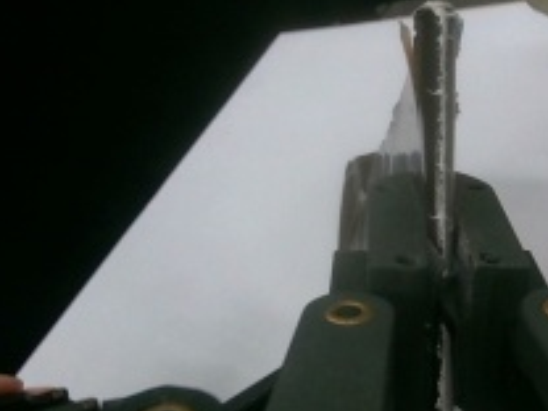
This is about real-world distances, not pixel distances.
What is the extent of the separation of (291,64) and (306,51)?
0.069 feet

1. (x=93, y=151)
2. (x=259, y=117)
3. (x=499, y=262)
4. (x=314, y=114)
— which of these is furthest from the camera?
(x=93, y=151)

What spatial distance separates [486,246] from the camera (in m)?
0.080

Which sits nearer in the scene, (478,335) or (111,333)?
(478,335)

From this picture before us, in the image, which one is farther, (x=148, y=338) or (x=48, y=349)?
(x=48, y=349)

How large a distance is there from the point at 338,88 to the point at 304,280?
0.197 meters

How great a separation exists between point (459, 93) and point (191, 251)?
0.790 ft

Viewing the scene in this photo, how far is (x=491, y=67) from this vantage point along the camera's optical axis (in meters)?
0.389

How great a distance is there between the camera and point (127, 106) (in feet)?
4.619

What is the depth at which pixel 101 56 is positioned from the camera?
1.357 metres

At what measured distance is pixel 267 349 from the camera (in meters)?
0.354

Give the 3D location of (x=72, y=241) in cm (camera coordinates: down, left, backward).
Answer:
(7.5, 42.8, -134.0)

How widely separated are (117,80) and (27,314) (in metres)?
0.541

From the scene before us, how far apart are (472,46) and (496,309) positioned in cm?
38.9

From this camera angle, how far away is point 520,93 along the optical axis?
1.166ft

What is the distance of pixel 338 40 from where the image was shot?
0.550 m

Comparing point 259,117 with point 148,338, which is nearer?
point 148,338

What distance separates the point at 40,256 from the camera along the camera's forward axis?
1.297 m

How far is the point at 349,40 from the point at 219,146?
0.520 feet

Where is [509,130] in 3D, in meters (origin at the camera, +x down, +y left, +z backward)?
(-0.047, -0.147, -0.339)

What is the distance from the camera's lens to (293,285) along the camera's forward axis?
0.373 metres

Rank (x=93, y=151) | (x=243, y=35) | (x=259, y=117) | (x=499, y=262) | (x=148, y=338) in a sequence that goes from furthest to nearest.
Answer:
(x=243, y=35) > (x=93, y=151) > (x=259, y=117) > (x=148, y=338) > (x=499, y=262)

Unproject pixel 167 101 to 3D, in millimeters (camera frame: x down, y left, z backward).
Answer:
(-259, 257, -1475)
